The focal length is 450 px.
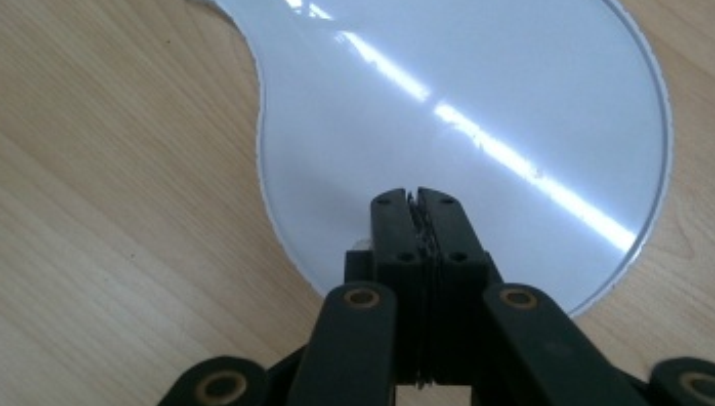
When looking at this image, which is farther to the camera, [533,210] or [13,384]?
[13,384]

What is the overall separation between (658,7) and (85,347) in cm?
30.5

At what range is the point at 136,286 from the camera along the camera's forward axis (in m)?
0.216

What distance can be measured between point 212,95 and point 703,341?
0.243 m

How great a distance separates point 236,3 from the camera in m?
0.190

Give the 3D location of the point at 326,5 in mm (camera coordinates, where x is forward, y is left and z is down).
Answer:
(192, 13, -85)

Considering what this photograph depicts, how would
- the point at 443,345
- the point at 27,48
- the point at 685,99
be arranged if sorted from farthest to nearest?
the point at 27,48
the point at 685,99
the point at 443,345

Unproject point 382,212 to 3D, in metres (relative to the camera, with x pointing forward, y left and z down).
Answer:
(0.103, -0.006, 0.002)

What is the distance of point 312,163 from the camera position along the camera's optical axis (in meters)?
0.193

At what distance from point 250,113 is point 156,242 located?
2.98 inches

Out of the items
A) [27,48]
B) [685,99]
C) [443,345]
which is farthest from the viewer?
[27,48]

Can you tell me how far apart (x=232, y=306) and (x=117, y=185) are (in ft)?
0.259

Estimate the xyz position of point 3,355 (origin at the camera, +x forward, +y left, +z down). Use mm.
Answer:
(227, 176, 76)

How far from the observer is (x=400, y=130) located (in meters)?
0.191

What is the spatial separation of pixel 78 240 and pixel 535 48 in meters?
0.227

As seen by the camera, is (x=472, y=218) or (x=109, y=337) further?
(x=109, y=337)

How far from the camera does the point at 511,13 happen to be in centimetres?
18.3

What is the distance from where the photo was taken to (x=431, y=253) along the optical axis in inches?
3.38

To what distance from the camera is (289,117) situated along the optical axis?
0.193 metres

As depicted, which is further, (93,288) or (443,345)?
(93,288)

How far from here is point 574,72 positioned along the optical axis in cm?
18.0

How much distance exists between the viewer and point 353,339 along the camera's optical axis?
0.062m

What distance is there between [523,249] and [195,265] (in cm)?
14.8
